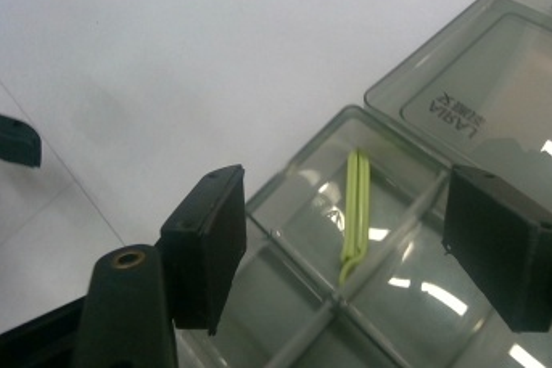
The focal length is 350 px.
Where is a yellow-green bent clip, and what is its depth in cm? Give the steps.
Pixel: (356, 216)
Edge pixels: (352, 270), (361, 152)
Apparent size = sqrt((361 - 352)**2 + (270 - 152)**2) = 118 px
Physical size ~ 5.8 cm
Depth = focal length * physical size / apparent size = 350 * 5.8 / 118 = 17.2 cm
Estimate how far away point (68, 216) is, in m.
0.20
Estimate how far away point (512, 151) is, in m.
0.17
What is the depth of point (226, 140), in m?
0.20
